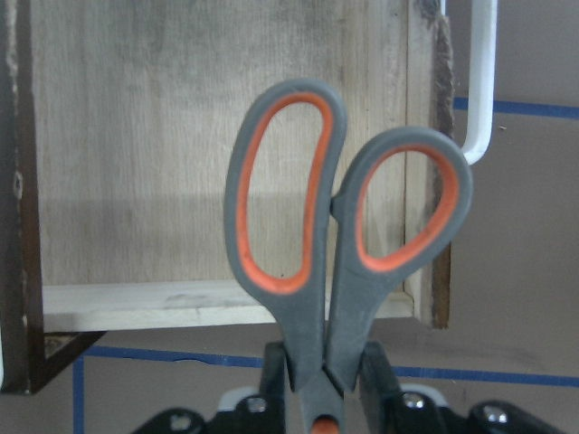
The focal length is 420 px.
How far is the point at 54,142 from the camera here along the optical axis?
23.4cm

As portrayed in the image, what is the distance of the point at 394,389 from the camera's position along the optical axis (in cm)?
12.2

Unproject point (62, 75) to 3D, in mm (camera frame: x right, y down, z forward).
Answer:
(-125, -79, 230)

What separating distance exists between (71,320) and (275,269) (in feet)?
0.36

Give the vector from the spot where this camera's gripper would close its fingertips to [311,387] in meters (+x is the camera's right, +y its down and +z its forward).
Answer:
(-0.005, 0.002, -0.012)

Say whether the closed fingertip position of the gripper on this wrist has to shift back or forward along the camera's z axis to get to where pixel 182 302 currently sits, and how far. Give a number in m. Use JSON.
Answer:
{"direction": "forward", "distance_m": 0.053}

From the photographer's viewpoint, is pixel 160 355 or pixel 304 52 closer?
pixel 304 52

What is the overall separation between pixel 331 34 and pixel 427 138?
133 millimetres

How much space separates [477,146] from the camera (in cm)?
22.0

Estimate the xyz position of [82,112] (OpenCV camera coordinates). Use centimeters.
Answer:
(-11.6, -5.9, 23.4)

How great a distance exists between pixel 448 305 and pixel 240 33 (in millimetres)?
182

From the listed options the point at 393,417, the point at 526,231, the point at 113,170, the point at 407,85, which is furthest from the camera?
the point at 526,231

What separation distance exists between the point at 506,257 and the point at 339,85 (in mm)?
239

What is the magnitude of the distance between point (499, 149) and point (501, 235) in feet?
0.25

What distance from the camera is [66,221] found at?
0.24 meters

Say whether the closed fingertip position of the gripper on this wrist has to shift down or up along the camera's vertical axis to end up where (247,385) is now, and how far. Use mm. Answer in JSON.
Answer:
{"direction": "down", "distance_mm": 99}

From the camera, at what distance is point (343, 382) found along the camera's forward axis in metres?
0.15

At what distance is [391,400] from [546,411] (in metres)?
0.37

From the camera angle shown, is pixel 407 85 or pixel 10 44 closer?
pixel 10 44

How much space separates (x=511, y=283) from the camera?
0.38 meters

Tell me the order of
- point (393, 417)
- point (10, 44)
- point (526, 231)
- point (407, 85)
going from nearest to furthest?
point (393, 417), point (10, 44), point (407, 85), point (526, 231)

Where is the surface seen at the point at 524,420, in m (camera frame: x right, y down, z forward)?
(0.057, 0.050, 0.103)

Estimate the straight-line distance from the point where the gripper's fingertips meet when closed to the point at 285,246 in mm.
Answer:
103

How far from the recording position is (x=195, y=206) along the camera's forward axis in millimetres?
246

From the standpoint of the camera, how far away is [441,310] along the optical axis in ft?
0.64

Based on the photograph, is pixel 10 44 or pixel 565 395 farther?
pixel 565 395

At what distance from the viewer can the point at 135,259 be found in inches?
9.74
